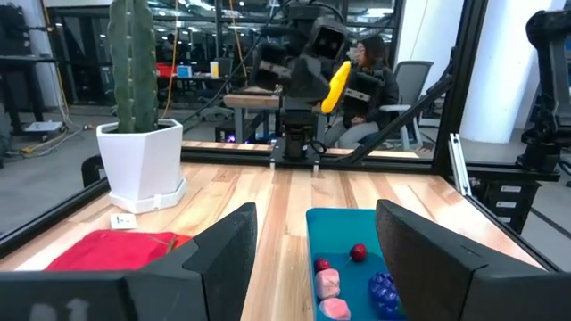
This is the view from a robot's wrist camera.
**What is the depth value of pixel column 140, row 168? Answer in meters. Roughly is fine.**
0.47 m

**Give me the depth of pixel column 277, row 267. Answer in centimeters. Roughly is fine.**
39 cm

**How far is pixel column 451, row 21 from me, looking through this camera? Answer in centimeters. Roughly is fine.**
374 cm

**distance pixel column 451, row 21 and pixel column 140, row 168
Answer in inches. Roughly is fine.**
175 in

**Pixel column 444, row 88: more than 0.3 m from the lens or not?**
yep

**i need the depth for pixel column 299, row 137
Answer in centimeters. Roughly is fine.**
72 cm

